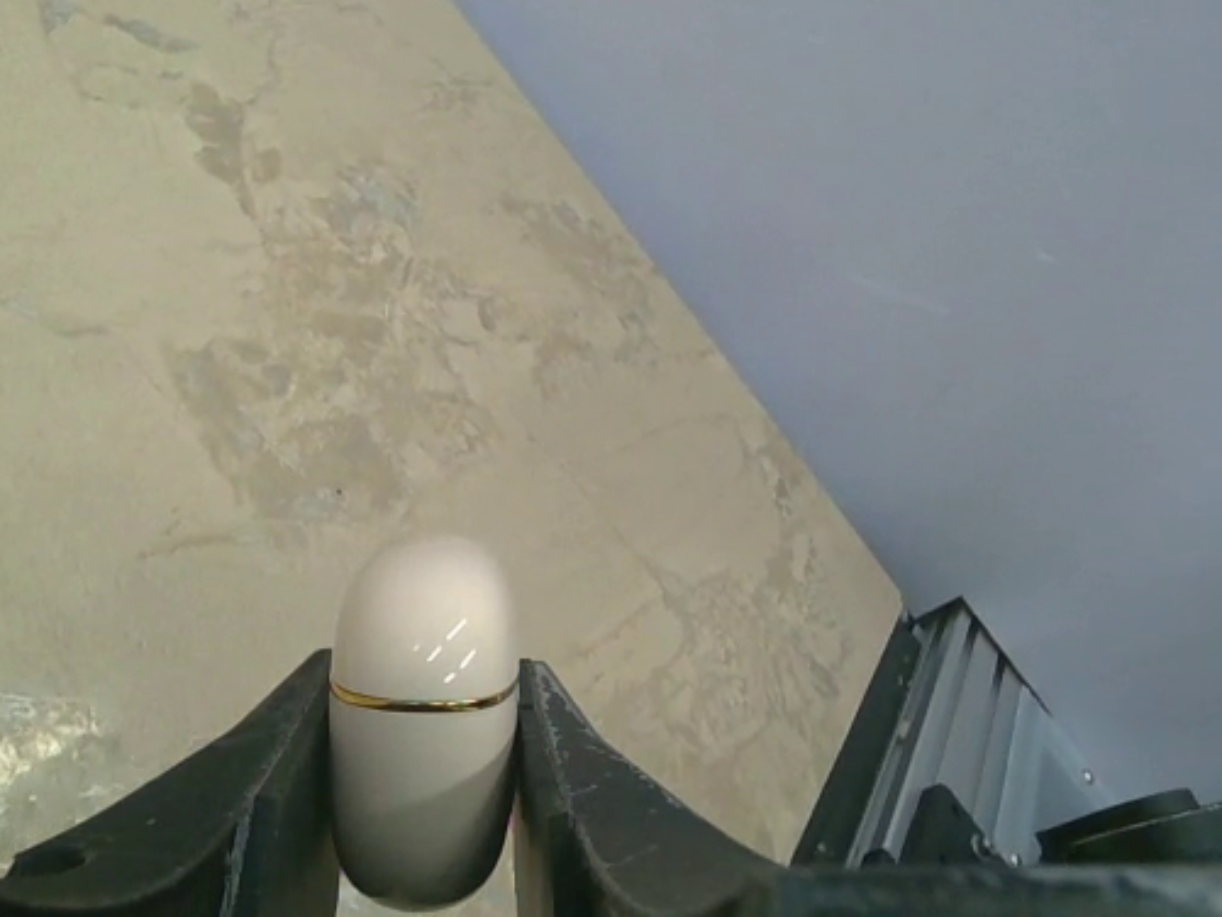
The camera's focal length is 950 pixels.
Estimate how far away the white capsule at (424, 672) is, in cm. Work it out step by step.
Real size ~ 4.5 cm
Opposite edges: (413, 908), (431, 538)
Apparent size = sqrt((431 - 413)**2 + (908 - 538)**2) = 370 px
Distance = focal length * real size / apparent size = 950 * 4.5 / 370 = 11.6 cm
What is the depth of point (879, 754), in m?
0.492
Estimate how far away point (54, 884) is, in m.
0.062
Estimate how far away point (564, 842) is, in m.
0.079
